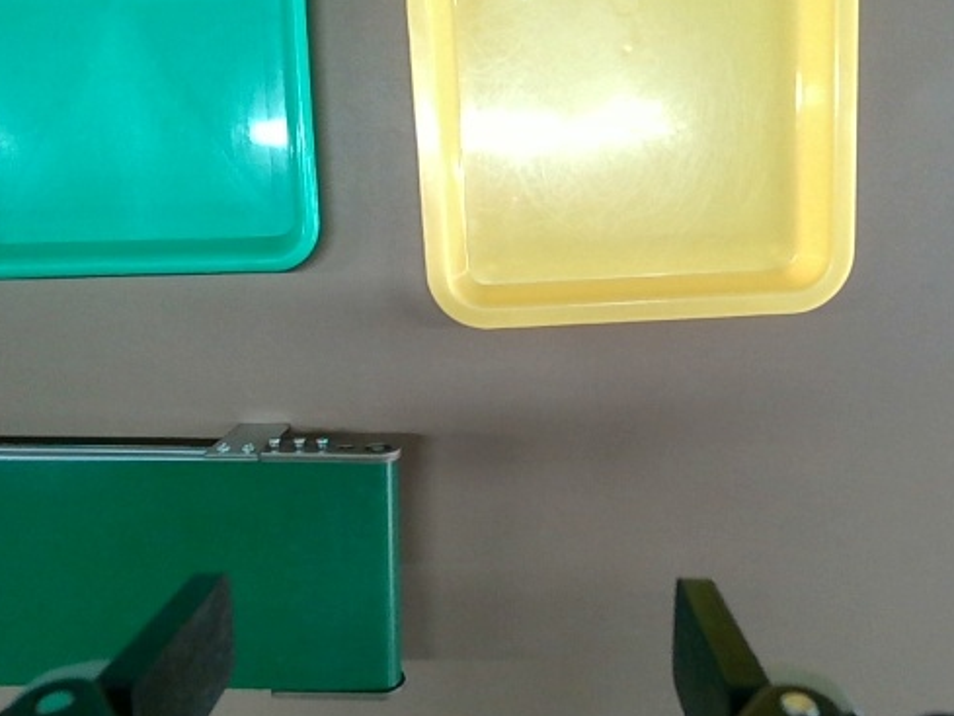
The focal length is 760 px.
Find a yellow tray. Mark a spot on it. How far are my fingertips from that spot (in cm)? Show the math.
Where the fingertips would meet: at (460, 597), depth ≈ 16.4 cm
Yellow tray: at (633, 18), depth ≈ 46.7 cm
Ahead = object depth − fingertip depth = 46.7 − 16.4 = 30.3 cm
Right of the fingertips ≈ 8.7 cm
Down from the fingertips ≈ -24.9 cm
Total distance = √(ahead² + right² + down²) = √(30.3² + 8.7² + (-24.9)²) = 40.2 cm
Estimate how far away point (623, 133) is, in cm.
47.8
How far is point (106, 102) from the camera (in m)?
0.479
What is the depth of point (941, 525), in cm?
51.8
